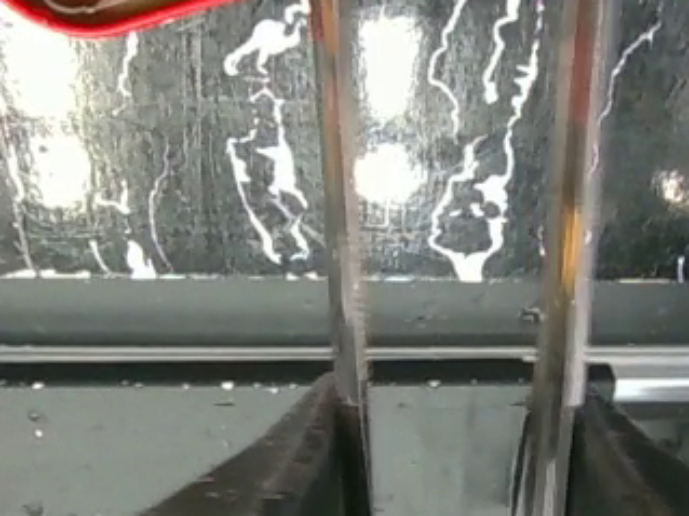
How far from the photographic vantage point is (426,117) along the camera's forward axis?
25.1cm

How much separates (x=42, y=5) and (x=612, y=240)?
0.581ft

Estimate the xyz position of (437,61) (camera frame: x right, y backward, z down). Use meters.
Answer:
(0.027, -0.242, -0.056)

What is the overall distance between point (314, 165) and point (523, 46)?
71 millimetres

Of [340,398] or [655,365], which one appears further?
[655,365]

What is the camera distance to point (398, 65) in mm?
243

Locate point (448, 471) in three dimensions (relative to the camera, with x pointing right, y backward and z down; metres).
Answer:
(0.040, -0.323, 0.083)

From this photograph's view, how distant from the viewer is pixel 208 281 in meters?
0.298

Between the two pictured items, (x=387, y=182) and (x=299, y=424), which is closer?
(x=299, y=424)

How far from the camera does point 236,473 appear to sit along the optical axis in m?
0.103

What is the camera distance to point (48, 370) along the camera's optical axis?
0.308 m

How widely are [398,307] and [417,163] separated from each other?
0.066 metres

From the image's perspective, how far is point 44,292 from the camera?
301mm

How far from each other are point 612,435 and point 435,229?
164 mm

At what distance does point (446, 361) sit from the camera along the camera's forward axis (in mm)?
310

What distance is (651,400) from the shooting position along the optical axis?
306mm

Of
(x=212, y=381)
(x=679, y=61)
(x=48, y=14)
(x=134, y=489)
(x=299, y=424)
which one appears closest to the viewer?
(x=299, y=424)

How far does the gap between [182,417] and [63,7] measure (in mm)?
160

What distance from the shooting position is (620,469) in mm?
96

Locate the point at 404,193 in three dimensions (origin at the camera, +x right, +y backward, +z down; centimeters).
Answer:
(1.9, -26.4, -2.0)

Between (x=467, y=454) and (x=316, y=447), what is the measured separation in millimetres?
221

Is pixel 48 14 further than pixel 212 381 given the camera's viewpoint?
No

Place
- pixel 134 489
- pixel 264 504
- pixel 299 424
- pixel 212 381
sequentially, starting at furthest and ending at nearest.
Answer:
1. pixel 134 489
2. pixel 212 381
3. pixel 299 424
4. pixel 264 504
